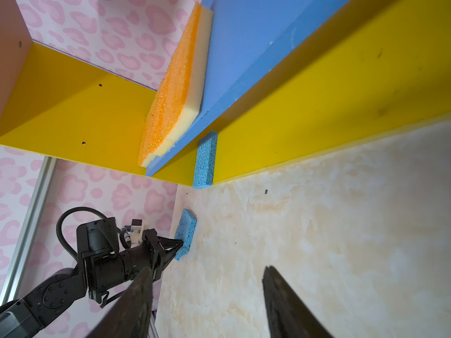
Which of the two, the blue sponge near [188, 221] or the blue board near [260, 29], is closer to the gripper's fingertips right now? the blue board
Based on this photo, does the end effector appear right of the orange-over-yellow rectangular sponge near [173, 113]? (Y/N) Y
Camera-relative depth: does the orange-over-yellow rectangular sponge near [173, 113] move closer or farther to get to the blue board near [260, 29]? closer
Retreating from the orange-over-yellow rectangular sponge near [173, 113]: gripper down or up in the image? down
